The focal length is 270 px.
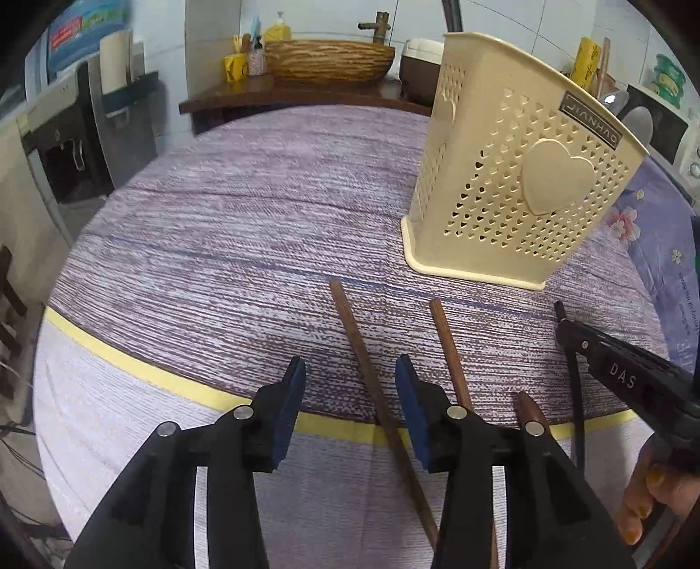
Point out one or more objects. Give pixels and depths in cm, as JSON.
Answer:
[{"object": "brown chopstick", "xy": [359, 350], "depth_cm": 14.3}]

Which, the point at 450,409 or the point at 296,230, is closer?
the point at 450,409

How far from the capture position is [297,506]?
93 millimetres

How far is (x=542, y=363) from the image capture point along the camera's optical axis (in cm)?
14.8

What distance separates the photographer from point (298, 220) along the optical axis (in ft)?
0.655

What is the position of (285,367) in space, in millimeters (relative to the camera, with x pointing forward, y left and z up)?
(133, 34, -38)

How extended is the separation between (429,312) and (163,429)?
0.501 feet

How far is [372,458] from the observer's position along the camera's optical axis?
111mm

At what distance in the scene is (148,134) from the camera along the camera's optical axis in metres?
0.555

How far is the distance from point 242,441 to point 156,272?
15.3 cm

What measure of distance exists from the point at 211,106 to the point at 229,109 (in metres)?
0.053

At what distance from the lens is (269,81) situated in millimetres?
583

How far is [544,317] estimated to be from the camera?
17.2cm

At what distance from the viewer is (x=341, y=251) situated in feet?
0.608

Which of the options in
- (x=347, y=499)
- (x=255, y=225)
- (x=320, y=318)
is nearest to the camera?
(x=347, y=499)

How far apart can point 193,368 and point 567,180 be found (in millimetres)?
232

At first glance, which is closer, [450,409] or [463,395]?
[450,409]

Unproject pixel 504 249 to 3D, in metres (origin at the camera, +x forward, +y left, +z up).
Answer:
(0.159, -0.104, 0.030)
